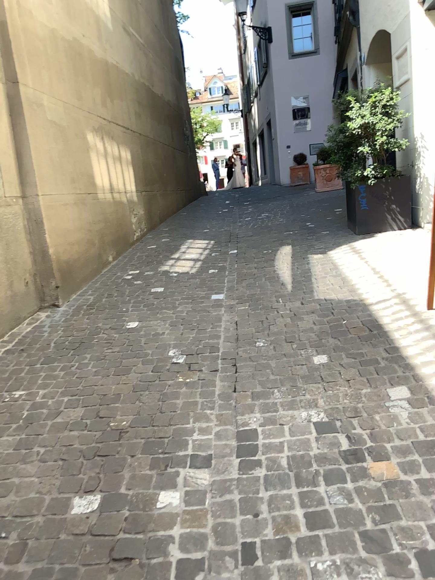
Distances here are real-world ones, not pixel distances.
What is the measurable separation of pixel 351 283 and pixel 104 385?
7.10 feet

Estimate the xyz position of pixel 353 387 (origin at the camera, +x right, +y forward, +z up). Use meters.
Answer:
(0.69, 2.48, -0.51)

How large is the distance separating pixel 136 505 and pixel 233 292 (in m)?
2.49

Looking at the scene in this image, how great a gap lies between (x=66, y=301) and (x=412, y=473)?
334 cm

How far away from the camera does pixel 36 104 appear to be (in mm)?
4156

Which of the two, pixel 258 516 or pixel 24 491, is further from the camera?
pixel 24 491

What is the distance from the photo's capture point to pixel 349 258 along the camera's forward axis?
4.58m

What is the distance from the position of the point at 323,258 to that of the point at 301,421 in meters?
2.71

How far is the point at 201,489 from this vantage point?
1938mm

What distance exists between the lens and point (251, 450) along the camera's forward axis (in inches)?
83.7

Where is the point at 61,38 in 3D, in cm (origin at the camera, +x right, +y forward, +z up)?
(-157, 482, 249)

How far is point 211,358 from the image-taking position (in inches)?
120

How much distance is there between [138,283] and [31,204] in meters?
1.25

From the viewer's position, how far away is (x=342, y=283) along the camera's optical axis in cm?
398

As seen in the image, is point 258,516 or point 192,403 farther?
point 192,403

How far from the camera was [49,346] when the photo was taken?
3.42m

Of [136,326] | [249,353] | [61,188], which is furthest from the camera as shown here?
[61,188]

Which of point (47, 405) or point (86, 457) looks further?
point (47, 405)

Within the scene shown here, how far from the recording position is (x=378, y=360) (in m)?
2.70

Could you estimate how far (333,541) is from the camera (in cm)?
162

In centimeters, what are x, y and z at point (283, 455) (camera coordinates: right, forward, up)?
(28, 207, -71)

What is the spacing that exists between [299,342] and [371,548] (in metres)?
1.60

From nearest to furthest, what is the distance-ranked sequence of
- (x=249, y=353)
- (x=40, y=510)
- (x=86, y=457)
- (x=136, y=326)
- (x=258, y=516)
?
1. (x=258, y=516)
2. (x=40, y=510)
3. (x=86, y=457)
4. (x=249, y=353)
5. (x=136, y=326)
